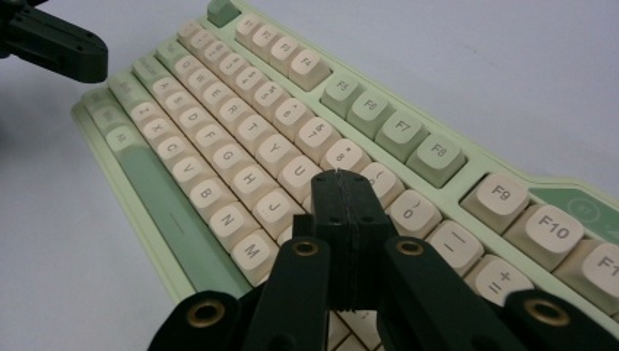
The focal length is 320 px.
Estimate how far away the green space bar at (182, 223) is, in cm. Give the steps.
Physical span ≈ 1.8 cm
Edge pixels: (164, 237), (197, 213)
Apparent span = √((197 − 164)² + (237 − 213)²) = 41 px
Depth = focal length × physical span ÷ apparent span = 320 × 1.8 ÷ 41 = 14.0 cm
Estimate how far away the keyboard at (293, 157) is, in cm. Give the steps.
Physical span ≈ 24.7 cm
Edge pixels: (88, 141), (577, 181)
Apparent span = √((577 − 88)² + (181 − 141)²) = 491 px
Depth = focal length × physical span ÷ apparent span = 320 × 24.7 ÷ 491 = 16.1 cm
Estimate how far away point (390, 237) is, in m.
0.072
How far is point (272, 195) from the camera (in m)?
0.141
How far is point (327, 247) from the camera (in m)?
0.069
